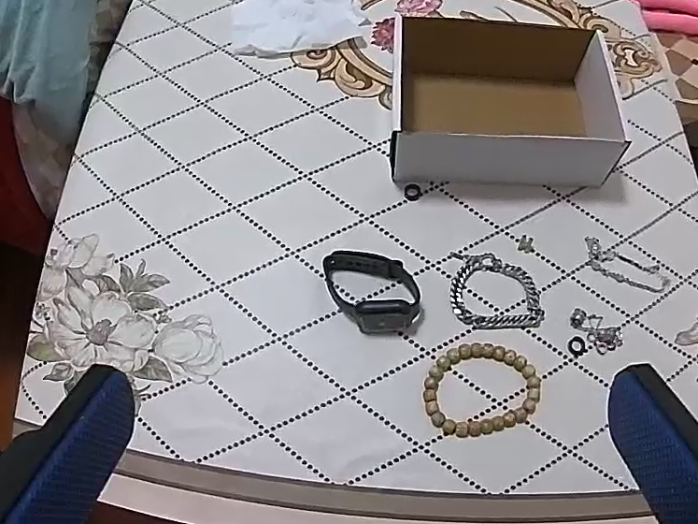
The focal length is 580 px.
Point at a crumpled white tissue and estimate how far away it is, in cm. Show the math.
Location: (296, 12)
Edges: (229, 23), (358, 1)
Span in pixels = √((358 − 229)² + (23 − 1)²) = 131 px
Actual span ≈ 13.2 cm
Depth = focal length × actual span / span in pixels = 580 × 13.2 / 131 = 58.4 cm
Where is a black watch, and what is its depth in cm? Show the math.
Location: (373, 293)
Edges: (329, 292), (420, 292)
Span in pixels = 420 − 329 = 91 px
Actual span ≈ 6.8 cm
Depth = focal length × actual span / span in pixels = 580 × 6.8 / 91 = 43.3 cm
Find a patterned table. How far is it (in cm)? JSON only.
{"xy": [198, 202], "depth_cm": 45.8}
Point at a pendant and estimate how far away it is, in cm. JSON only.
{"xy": [595, 335], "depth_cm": 40.4}
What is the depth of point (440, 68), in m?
0.51
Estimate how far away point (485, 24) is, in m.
0.46
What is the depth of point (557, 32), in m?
0.46
